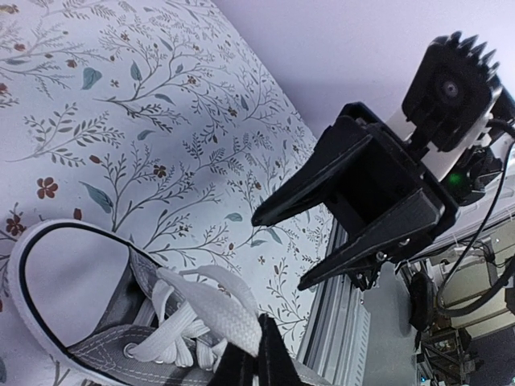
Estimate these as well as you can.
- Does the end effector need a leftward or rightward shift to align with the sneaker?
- Left, no doubt.
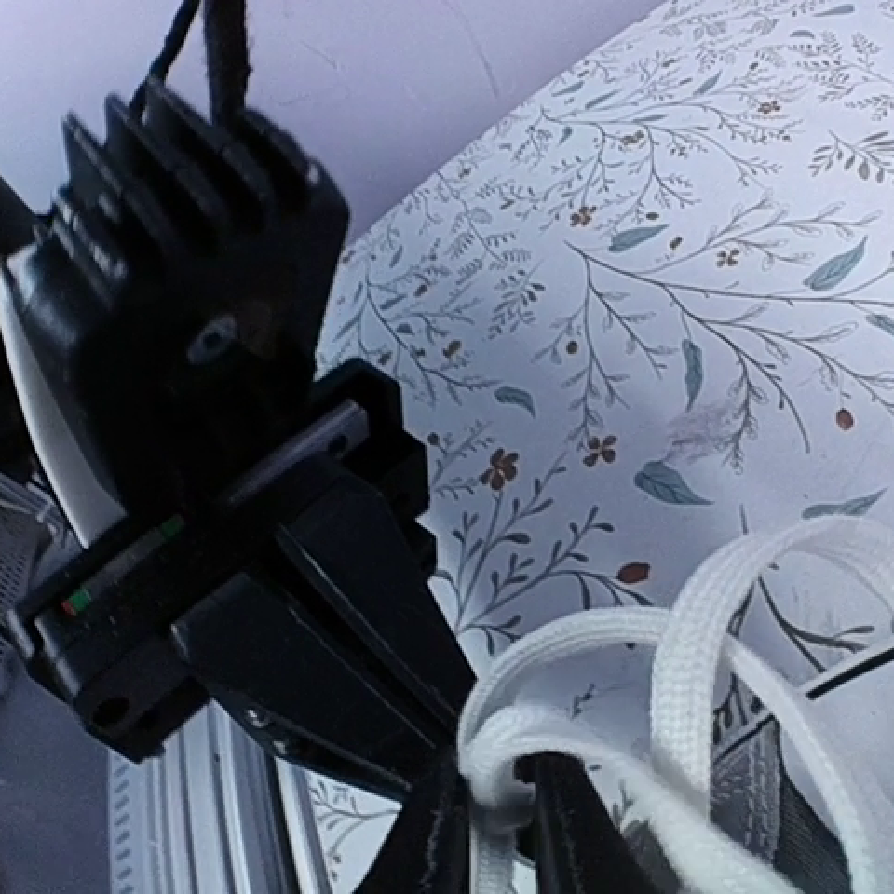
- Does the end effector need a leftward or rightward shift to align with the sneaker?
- Right, no doubt.
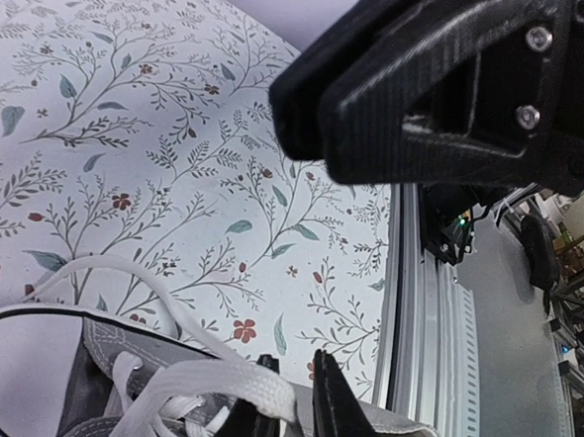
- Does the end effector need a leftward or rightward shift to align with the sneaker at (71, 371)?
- Left, no doubt.
